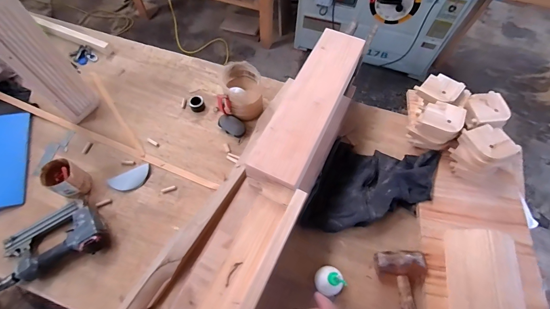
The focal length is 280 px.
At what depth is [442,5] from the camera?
56.65 inches

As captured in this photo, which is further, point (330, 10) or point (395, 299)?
point (330, 10)

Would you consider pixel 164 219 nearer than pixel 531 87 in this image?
Yes

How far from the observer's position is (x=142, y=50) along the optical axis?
98.4 centimetres

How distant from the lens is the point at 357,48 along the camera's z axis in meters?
0.770

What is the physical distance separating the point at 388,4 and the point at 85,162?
1.616m

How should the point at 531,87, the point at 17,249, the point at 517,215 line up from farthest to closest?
the point at 531,87 > the point at 517,215 > the point at 17,249

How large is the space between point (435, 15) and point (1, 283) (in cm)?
197.3

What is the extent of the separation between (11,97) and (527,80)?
269.8 centimetres

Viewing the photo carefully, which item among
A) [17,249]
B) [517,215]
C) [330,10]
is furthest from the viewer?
[330,10]

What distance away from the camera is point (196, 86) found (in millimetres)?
922

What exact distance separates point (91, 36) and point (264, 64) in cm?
119.2

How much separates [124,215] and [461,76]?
2368mm

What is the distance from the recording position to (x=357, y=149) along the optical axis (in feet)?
2.730

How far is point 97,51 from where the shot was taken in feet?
3.188

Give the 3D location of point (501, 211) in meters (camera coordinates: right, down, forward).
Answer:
(0.579, 0.146, 0.725)

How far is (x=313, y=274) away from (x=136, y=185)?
524 mm

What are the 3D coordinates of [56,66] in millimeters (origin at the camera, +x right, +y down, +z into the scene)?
(-593, -238, 747)

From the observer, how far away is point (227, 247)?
63.1 cm

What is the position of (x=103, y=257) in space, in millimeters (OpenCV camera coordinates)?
(-416, 251, 667)

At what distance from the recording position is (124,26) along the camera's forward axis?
2.088 metres

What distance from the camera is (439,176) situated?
0.768 m

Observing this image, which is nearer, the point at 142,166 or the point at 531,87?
the point at 142,166
